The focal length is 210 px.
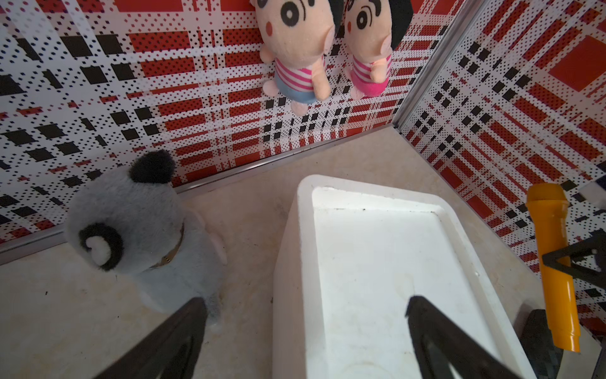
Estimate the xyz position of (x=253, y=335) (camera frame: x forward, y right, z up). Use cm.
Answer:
(35.7, -8.9, -23.3)

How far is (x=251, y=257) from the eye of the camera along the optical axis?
1.390 feet

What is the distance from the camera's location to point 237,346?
0.345 m

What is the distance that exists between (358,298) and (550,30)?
67.0 centimetres

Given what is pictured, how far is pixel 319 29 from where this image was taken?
0.246m

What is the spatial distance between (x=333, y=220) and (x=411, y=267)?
8.9 cm

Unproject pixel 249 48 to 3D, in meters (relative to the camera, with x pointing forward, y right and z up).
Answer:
(0.355, -0.095, 0.217)

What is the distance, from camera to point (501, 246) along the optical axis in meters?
0.567

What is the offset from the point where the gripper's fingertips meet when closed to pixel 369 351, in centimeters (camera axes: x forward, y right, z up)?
(7.4, 5.0, -7.2)

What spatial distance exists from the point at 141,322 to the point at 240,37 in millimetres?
451

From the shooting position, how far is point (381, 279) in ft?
0.658

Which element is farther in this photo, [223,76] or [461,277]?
[223,76]

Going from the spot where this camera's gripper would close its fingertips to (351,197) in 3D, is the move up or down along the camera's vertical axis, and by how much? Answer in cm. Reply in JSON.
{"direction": "up", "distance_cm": 4.0}

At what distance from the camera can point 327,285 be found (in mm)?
196

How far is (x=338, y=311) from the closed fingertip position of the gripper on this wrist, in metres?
0.108

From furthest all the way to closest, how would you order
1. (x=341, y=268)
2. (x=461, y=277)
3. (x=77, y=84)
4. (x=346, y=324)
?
(x=77, y=84), (x=461, y=277), (x=341, y=268), (x=346, y=324)

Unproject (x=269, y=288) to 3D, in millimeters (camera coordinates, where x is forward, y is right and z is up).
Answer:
(400, -70, -178)

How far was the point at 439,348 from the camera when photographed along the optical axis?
2.92 inches

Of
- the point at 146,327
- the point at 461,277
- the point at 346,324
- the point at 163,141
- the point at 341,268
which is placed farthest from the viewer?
the point at 163,141

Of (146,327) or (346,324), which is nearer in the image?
(346,324)

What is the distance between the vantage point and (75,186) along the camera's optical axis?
0.379 meters

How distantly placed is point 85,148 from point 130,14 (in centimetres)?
21.7

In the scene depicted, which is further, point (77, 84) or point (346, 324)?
point (77, 84)

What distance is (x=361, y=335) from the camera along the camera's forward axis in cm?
17.7

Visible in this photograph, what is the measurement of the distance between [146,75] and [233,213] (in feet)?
0.887

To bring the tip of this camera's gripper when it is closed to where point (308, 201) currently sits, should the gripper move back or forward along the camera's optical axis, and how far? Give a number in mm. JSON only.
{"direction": "forward", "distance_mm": 101}

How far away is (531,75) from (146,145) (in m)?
0.837
